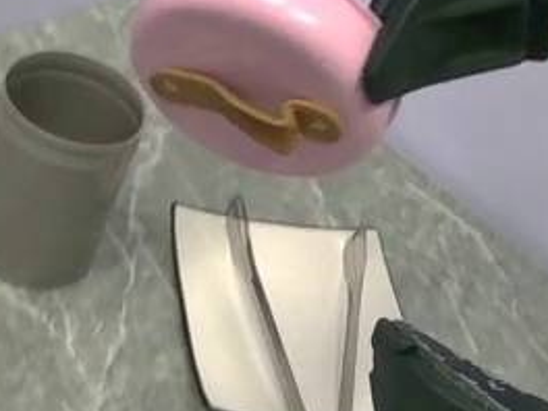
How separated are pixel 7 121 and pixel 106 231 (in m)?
0.19

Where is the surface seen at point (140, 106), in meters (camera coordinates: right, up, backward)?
(-0.098, 0.072, -0.590)

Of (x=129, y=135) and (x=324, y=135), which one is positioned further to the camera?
(x=129, y=135)

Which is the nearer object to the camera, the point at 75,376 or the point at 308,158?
the point at 308,158

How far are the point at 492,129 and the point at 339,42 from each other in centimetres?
71.9

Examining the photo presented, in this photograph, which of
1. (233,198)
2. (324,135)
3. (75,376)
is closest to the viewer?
(324,135)

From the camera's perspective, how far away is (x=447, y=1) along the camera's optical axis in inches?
11.87

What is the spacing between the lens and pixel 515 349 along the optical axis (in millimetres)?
816

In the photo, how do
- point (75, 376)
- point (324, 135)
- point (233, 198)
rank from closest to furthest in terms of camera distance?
point (324, 135) → point (75, 376) → point (233, 198)

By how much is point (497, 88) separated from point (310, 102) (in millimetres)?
691

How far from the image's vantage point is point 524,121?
0.94 metres

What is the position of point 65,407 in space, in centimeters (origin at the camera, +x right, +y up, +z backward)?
(-15.0, -14.6, -56.6)

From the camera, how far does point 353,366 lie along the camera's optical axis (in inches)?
27.04

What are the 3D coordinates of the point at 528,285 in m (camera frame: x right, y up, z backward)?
(0.267, -0.086, -0.899)

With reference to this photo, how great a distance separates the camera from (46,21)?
0.89 metres

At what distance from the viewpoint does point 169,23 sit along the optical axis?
297mm

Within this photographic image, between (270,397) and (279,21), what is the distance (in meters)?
0.41

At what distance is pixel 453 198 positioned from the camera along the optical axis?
3.148 ft

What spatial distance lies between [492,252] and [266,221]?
0.28m

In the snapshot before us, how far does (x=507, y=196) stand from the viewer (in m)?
0.98

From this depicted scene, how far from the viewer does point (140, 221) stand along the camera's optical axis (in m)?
0.73

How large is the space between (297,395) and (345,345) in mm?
82
